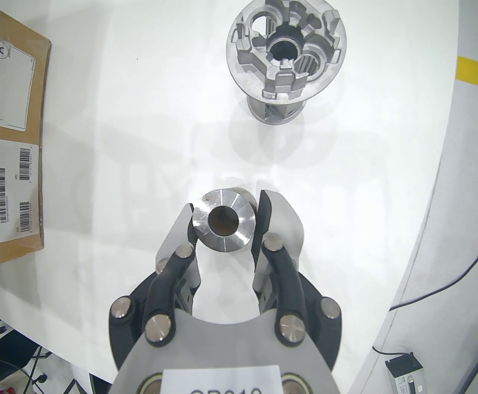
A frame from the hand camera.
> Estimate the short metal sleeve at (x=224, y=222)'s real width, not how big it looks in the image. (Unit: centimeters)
The physical width of the short metal sleeve at (x=224, y=222) comes out to 3.7 centimeters.
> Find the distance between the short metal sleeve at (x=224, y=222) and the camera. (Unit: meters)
Seen from the camera, the short metal sleeve at (x=224, y=222) lies at a depth of 0.111 meters.
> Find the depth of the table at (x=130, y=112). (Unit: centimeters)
Seen from the camera, the table at (x=130, y=112) lies at a depth of 15.7 centimeters.
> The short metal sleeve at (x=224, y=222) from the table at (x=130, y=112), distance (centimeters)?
The estimated distance from the table at (x=130, y=112) to the short metal sleeve at (x=224, y=222) is 13.5 centimeters.
